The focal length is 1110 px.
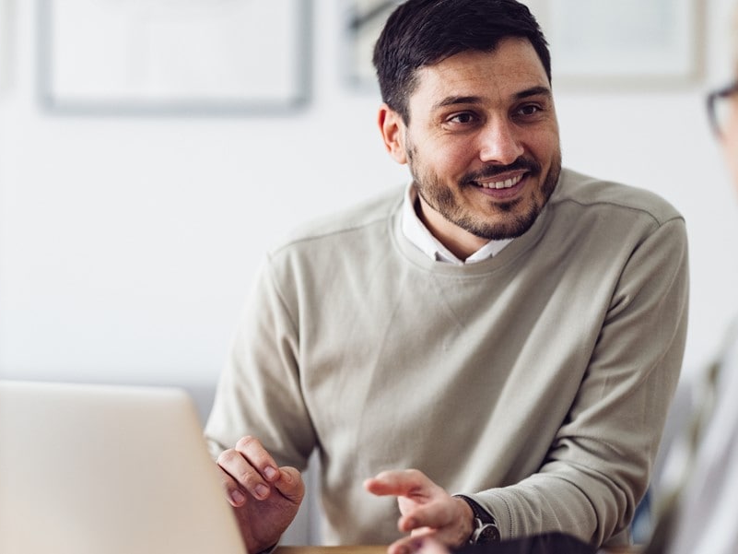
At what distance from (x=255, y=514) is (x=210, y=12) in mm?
1492

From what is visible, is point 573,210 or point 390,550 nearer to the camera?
point 390,550

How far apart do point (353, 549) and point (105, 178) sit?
5.00 ft

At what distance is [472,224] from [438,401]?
10.2 inches

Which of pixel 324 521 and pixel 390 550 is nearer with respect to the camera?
pixel 390 550

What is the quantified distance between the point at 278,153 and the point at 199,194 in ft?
0.72

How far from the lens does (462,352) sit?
1.59m

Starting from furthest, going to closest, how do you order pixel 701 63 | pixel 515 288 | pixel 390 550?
pixel 701 63 > pixel 515 288 > pixel 390 550

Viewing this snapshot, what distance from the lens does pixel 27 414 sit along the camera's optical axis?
1.00m

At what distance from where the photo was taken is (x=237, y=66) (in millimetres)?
2514

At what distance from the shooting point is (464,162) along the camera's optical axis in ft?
5.23

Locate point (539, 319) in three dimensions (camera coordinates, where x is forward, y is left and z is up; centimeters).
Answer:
(158, -24, -6)

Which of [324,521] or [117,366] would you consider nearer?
[324,521]

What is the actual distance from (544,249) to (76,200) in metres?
1.42

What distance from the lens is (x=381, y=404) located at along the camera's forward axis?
1615mm

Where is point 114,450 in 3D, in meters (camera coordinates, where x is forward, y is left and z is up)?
(1.01, 0.23, -0.16)

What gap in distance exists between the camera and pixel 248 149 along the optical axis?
253 centimetres

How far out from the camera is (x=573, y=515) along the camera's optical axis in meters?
1.39

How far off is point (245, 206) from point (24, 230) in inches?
22.4

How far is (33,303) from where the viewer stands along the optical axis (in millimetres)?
2690

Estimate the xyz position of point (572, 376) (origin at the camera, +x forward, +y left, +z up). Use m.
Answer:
(1.53, -0.28, -0.14)

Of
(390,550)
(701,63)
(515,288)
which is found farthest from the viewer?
(701,63)

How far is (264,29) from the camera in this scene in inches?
98.4
